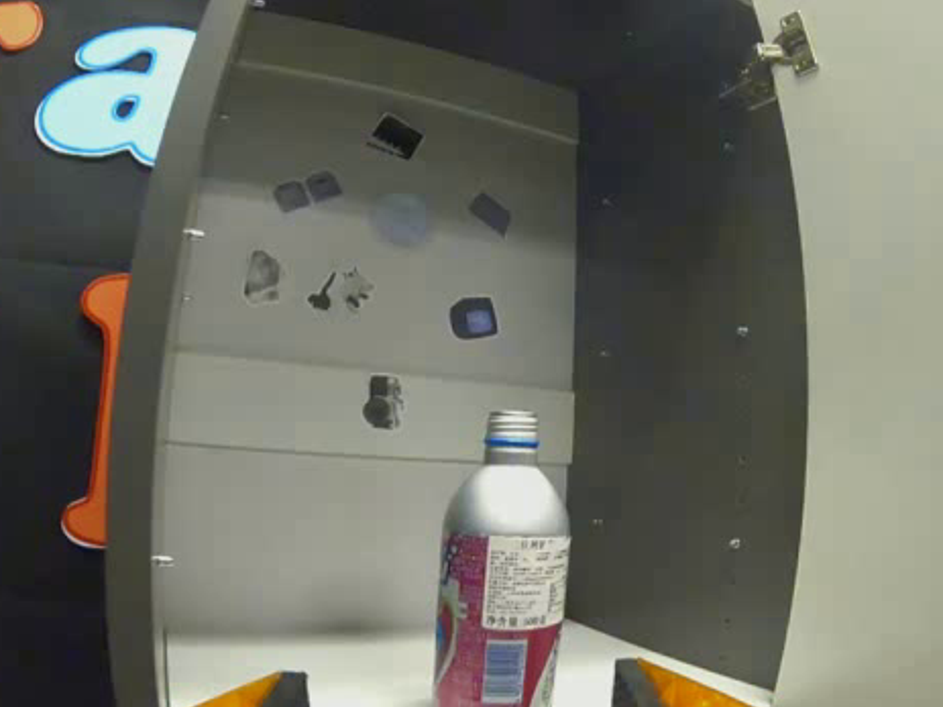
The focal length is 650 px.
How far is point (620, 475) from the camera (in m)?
0.52
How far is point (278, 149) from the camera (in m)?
0.51
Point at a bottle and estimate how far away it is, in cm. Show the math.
Pixel: (500, 620)
Edges: (441, 576), (564, 588)
Size in the image = sqrt((564 - 441)^2 + (588 - 576)^2) = 124 px
Actual size: about 6.0 cm
Distance from the camera = focal length * actual size / size in the image = 650 * 6.0 / 124 = 31.5 cm
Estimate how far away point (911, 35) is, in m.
0.27
